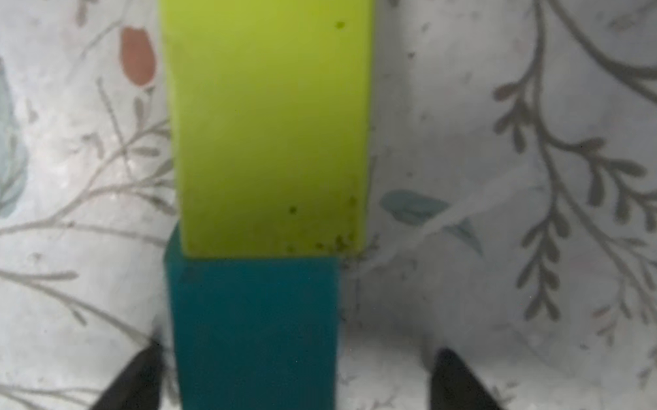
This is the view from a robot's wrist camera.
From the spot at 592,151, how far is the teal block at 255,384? The spot at 592,151 and the teal block at 255,384 are 8cm apart.
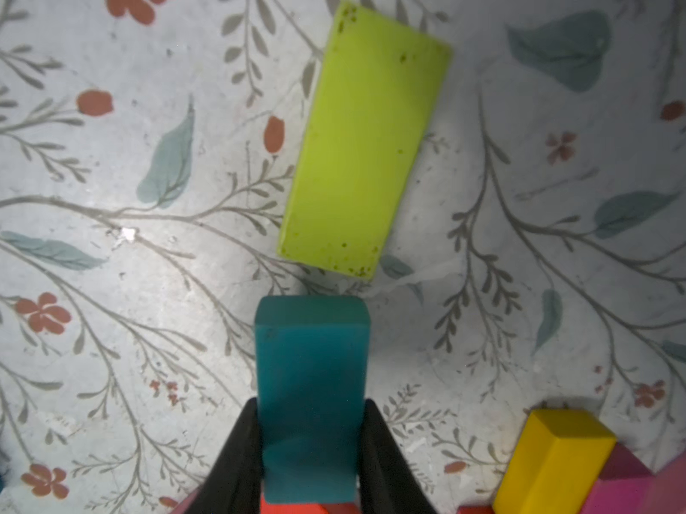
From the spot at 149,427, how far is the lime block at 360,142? The spot at 149,427 and the lime block at 360,142 are 12cm apart.
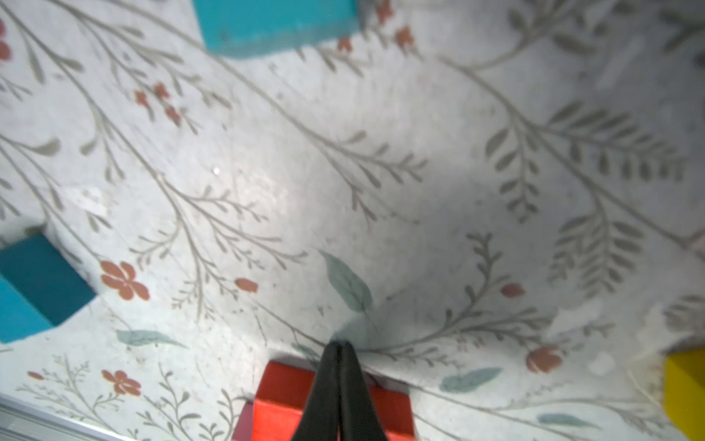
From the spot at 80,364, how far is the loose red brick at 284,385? The spot at 80,364 and the loose red brick at 284,385 are 10cm apart.
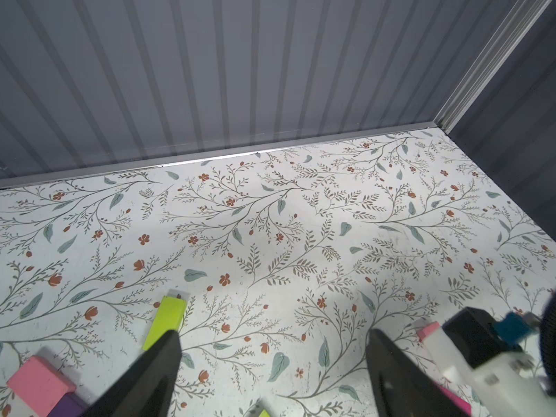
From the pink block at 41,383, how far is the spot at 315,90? The pink block at 41,383 and the spot at 315,90 are 57cm apart.
